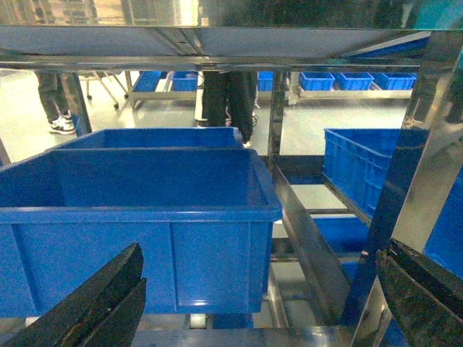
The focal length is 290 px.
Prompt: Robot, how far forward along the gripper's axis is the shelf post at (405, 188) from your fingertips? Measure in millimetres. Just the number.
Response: 135

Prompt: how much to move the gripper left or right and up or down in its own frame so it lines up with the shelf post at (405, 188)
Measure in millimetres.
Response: right: 134 and down: 62

